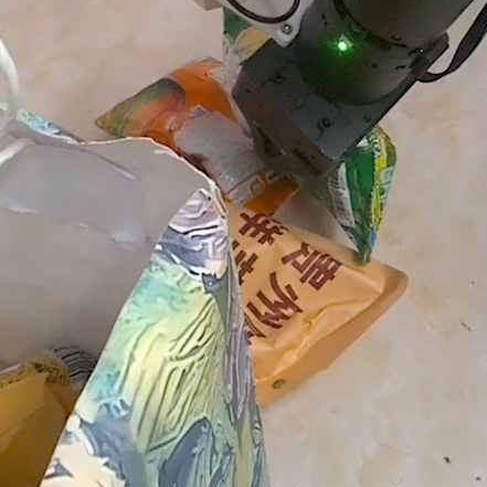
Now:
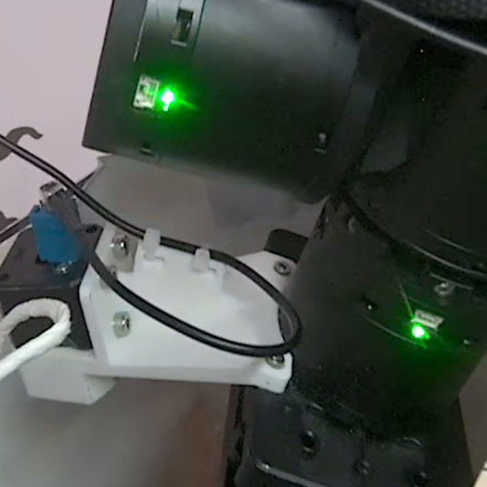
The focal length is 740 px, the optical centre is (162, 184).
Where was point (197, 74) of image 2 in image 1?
moved
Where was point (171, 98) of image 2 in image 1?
moved
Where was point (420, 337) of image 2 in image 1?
moved
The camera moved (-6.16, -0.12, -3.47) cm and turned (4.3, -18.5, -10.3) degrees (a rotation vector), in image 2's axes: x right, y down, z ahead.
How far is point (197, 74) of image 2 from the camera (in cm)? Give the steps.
Match in image 1: it moved, so can't triangulate
Depth ≈ 15.5 cm
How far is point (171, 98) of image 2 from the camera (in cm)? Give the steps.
Match in image 1: it moved, so can't triangulate
Depth ≈ 15.8 cm
